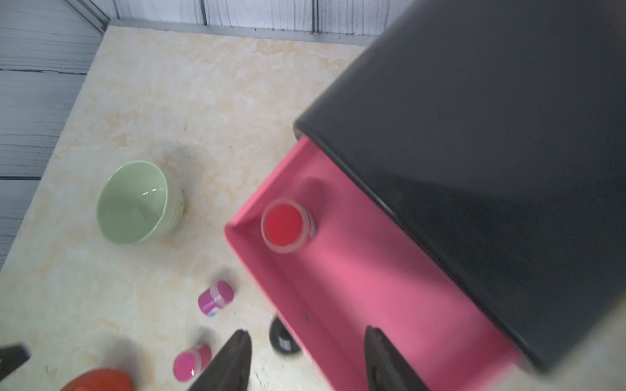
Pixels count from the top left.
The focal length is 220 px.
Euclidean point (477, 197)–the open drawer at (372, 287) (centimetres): 8.8
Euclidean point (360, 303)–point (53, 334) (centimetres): 51.2
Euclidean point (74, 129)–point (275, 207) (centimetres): 54.4
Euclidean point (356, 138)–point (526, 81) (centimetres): 9.6
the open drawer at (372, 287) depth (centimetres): 16.3
